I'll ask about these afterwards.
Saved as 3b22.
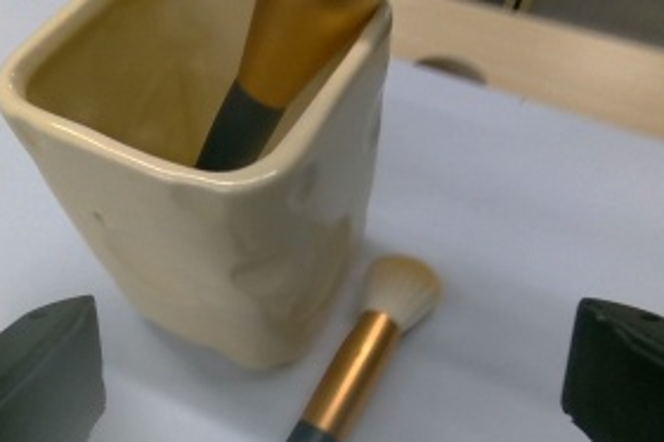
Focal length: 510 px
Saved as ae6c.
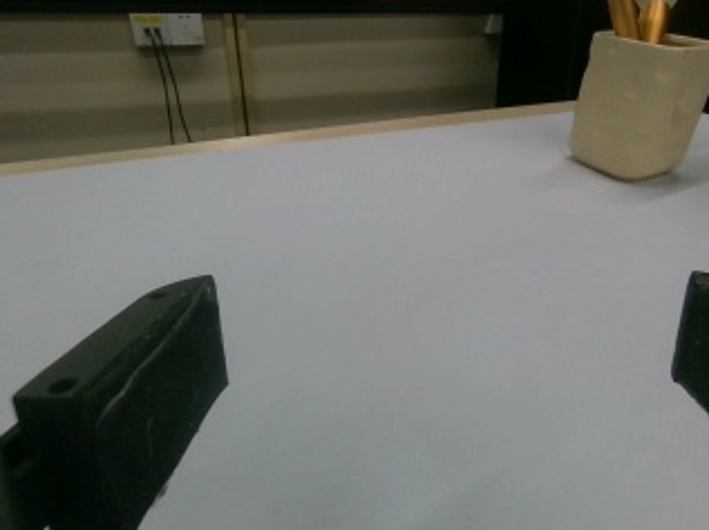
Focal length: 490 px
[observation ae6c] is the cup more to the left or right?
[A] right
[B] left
A
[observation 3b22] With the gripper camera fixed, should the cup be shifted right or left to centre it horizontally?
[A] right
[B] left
A
